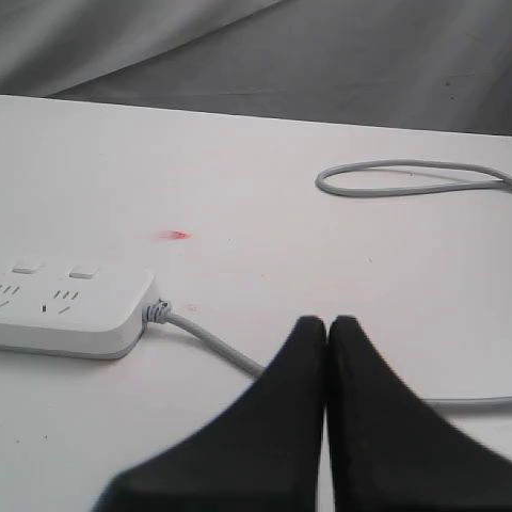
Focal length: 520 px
**What distance is the power strip from the robot's fingertips?
Options: 24.4 in | 2.3 in | 11.1 in | 5.1 in**
11.1 in

